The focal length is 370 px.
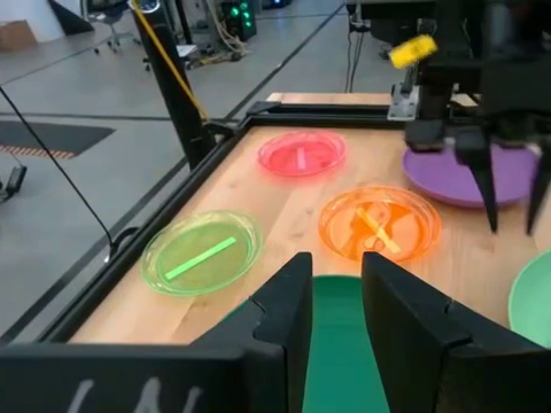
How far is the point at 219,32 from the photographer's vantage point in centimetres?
486.5

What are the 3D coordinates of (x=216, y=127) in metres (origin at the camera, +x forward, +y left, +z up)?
(0.755, 0.117, 0.157)

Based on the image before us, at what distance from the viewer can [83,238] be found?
219.3 cm

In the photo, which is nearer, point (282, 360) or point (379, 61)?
point (282, 360)

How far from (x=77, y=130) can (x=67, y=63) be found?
2618mm

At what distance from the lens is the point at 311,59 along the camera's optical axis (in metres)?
4.222

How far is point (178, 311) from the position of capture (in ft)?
1.413

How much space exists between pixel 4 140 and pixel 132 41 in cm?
300.0

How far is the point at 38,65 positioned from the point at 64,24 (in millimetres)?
1115

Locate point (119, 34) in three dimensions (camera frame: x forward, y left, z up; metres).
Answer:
(5.881, 2.378, 2.635)

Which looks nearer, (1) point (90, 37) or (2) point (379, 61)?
(2) point (379, 61)

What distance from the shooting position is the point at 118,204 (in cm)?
237.2

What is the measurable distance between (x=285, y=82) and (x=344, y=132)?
3233 mm

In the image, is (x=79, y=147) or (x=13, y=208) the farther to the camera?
(x=79, y=147)

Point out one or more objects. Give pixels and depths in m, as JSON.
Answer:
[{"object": "orange plate", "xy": [379, 224], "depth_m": 0.493}]

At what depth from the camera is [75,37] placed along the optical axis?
626.8 cm

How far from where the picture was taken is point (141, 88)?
418.8 centimetres

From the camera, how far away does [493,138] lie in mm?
309
